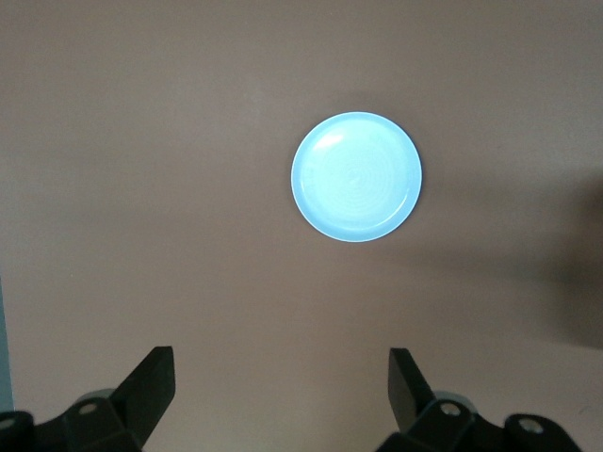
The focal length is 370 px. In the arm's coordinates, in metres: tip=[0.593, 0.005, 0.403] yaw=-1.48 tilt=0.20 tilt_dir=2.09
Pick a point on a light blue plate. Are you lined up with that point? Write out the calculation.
Light blue plate: at (356, 164)
Going straight down, the gripper lands at: (345, 226)
Gap right in the picture ≈ 0.015 m
Gap up in the picture ≈ 0.092 m
Picture right, in the arm's axes = (cos(yaw), sin(yaw)) = (cos(-1.48), sin(-1.48)) = (0.091, -0.996)
Picture up, in the arm's axes = (-sin(yaw), cos(yaw)) = (0.996, 0.091)
Move = gap right × picture right + gap up × picture up = 0.015 × (0.091, -0.996) + 0.092 × (0.996, 0.091) = (0.093, -0.007) m
Target = tip + move = (0.593, 0.005) + (0.093, -0.007) = (0.686, -0.002) m
Distance to move = √(0.093² + (-0.007)²) = 0.093 m
Lined up (within 0.02 m)? 0.093 ≥ 0.02, so no
